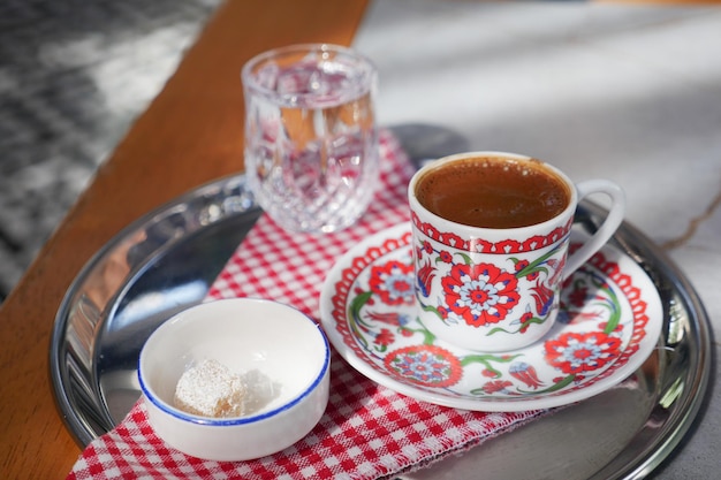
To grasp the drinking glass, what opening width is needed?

53mm

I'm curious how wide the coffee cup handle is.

17mm

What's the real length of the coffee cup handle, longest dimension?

38mm

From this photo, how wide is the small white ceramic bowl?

63mm

